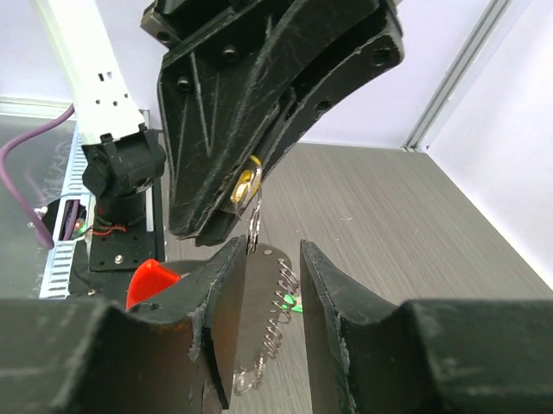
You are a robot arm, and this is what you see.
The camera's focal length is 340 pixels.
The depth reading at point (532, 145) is 27.1 inches.
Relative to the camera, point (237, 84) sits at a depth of 5.6 inches.
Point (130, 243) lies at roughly 18.1 inches from the camera.
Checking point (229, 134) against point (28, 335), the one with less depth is point (28, 335).
